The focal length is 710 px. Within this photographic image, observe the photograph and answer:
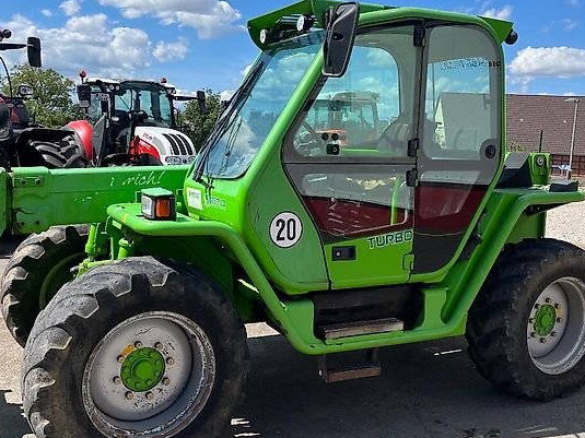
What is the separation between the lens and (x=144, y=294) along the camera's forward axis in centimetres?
357

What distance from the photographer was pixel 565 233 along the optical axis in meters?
12.8

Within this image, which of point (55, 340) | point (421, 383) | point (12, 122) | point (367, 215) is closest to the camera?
point (55, 340)

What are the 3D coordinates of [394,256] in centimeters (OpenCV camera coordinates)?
(62, 23, 429)

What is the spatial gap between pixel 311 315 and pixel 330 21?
1.62 meters

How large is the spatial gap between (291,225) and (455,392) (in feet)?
6.21

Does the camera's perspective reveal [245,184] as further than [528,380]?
No

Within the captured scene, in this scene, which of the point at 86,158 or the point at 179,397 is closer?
the point at 179,397

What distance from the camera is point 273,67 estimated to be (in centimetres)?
432

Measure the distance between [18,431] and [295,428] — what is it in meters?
1.62

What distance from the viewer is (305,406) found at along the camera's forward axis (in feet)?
15.1

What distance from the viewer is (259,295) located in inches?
154

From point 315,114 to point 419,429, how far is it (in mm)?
2004

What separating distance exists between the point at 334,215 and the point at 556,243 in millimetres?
1848

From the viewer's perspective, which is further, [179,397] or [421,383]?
[421,383]

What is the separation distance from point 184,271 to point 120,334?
0.46 metres

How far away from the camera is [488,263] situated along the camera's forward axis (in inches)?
180

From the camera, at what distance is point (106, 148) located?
40.1ft

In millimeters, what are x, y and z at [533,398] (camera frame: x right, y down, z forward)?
(1591, 1186, 4676)

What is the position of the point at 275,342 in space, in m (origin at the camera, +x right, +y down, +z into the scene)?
(-0.15, 1.04, 5.93)

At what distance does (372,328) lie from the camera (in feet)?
13.9

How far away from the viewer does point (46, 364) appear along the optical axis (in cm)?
339

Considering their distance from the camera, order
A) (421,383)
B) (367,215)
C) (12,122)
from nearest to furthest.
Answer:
(367,215), (421,383), (12,122)
